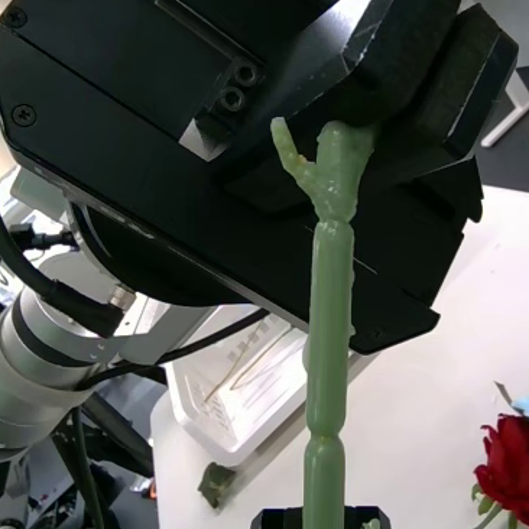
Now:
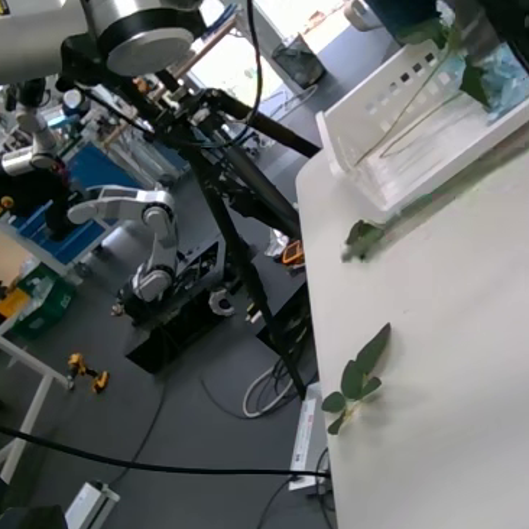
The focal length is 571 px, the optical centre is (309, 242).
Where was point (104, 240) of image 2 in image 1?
out of view
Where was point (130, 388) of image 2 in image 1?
out of view
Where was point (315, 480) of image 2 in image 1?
out of view
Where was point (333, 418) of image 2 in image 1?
out of view
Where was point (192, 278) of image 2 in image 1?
out of view
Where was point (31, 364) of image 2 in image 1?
out of view
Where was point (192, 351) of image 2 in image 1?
out of view
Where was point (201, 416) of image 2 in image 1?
out of view
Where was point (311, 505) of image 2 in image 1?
out of view
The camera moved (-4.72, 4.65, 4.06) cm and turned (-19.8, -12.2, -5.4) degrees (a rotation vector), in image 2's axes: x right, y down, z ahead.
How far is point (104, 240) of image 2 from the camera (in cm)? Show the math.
In image 1: out of view, so can't triangulate
Depth ≈ 483.2 cm
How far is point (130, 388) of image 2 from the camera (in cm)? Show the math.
In image 1: out of view, so can't triangulate
Depth ≈ 280.8 cm
